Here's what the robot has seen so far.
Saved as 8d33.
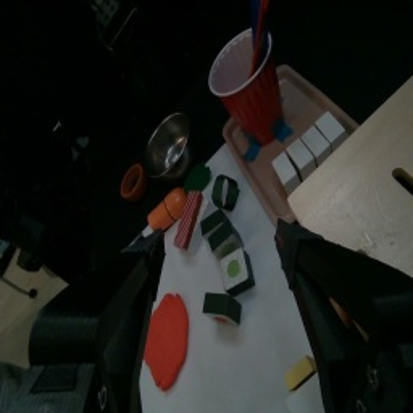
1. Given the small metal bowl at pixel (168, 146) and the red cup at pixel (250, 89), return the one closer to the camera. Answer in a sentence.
Between the small metal bowl at pixel (168, 146) and the red cup at pixel (250, 89), the one more in the foreground is the red cup.
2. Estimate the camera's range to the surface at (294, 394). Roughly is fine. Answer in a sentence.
The distance between the lens and the surface at (294, 394) is 204 mm.
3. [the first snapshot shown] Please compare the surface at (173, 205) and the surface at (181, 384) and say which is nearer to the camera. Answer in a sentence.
Of the surface at (181, 384) and the surface at (173, 205), the one nearer the lens is the surface at (181, 384).
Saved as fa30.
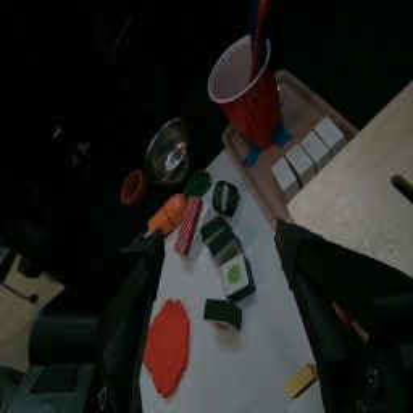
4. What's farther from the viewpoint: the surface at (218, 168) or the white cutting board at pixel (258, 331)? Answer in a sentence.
When the surface at (218, 168) and the white cutting board at pixel (258, 331) are compared by camera distance, the farther is the surface at (218, 168).
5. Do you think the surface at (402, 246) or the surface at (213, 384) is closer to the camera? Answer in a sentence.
From the camera's viewpoint, the closer of the surface at (402, 246) and the surface at (213, 384) is the surface at (402, 246).
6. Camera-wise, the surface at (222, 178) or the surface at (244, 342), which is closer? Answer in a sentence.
Checking the surface at (222, 178) against the surface at (244, 342), the one with less depth is the surface at (244, 342).
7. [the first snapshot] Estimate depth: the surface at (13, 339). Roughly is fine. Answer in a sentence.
The distance from the camera to the surface at (13, 339) is 2220 mm.
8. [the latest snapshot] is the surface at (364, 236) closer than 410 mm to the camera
Yes.
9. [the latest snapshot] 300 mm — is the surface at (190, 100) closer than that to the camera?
No.
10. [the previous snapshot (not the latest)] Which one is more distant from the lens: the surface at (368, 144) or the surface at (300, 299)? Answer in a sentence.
Of the surface at (368, 144) and the surface at (300, 299), the camera is farther from the surface at (368, 144).
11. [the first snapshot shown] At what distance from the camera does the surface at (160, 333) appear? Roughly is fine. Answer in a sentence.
Relative to the camera, the surface at (160, 333) sits at a depth of 382 mm.
